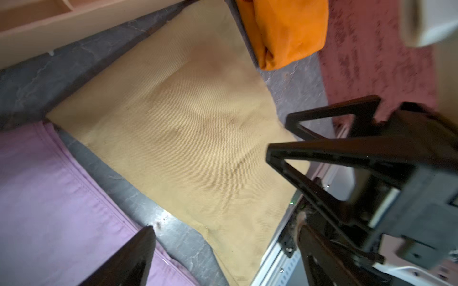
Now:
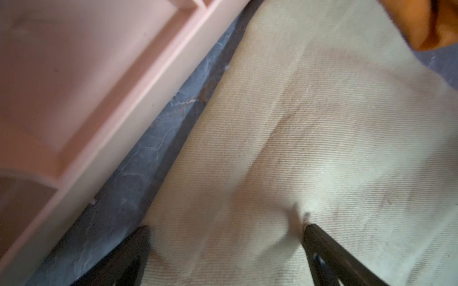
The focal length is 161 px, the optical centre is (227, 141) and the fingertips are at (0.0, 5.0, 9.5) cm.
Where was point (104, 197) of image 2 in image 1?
[62, 55]
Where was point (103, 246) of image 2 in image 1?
[49, 87]
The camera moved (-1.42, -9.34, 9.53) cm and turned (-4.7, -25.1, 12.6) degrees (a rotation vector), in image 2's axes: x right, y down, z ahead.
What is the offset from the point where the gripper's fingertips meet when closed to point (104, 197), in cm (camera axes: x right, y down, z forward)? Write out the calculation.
In image 1: (62, 55)
Lens distortion: small, but non-square pixels can throw off triangulation
Depth by eye ≈ 9.9 cm
Right of the camera ≈ -7.6 cm
Down from the camera ≈ 3.2 cm
Offset = (right, down, depth) - fingertips = (-7.6, 3.2, 9.9) - (0.0, 5.0, 9.5) = (-7.6, -1.8, 0.4) cm
If I closed now, would that point be between the fingertips? no
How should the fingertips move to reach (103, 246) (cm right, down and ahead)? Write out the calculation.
In image 1: (49, 87)
Lens distortion: small
Corrected for the turn = (49, 87) rotated by (4.7, 25.1, -12.6) degrees = (152, 113)
Shift in y = 113 - 246 = -133 px
Pixels from centre = 113 - 141 = -28 px
Depth = (focal length × move down - pixels from centre × move ahead) / shift = (161 × (-9.34) - (-28) × 9.53) / (-133) = (-1503.74 - (-266.84)) / (-133) = -1236.9 / (-133) = 9.3 cm
Right of the camera ≈ -7.2 cm
Down from the camera ≈ 5.7 cm
Offset = (right, down, depth) - fingertips = (-7.2, 5.7, 9.3) - (0.0, 5.0, 9.5) = (-7.2, 0.7, -0.2) cm
If I closed now, would that point be between the fingertips? no
